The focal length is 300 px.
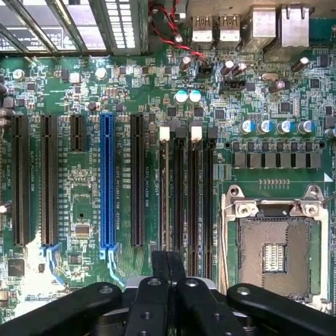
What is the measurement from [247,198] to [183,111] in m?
0.08

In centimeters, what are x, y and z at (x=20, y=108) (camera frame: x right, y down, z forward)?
(-10.4, -4.2, 20.4)

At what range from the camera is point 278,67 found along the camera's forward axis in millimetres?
216

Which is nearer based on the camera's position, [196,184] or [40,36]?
[40,36]

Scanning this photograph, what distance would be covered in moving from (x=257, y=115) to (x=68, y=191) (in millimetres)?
143

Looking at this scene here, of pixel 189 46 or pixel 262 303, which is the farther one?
pixel 189 46

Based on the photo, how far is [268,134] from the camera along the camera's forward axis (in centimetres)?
21.5

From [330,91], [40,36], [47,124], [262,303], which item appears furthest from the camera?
[330,91]

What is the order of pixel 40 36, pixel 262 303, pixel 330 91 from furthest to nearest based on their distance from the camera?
1. pixel 330 91
2. pixel 40 36
3. pixel 262 303

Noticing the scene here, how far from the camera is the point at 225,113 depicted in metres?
0.21

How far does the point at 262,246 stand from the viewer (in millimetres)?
214

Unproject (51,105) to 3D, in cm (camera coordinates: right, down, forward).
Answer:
(-8.2, -4.4, 20.5)

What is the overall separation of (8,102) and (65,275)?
128 millimetres

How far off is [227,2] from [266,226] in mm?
146

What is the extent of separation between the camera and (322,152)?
0.715ft

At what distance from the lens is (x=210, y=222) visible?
0.21 metres

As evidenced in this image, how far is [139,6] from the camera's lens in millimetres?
146

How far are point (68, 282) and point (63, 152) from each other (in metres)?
0.09

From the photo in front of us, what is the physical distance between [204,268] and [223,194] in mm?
53

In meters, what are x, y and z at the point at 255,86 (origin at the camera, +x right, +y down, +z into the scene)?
(0.061, -0.057, 0.214)

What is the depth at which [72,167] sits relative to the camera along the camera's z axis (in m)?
0.21

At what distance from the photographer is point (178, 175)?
20.9 cm

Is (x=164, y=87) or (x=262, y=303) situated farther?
(x=164, y=87)
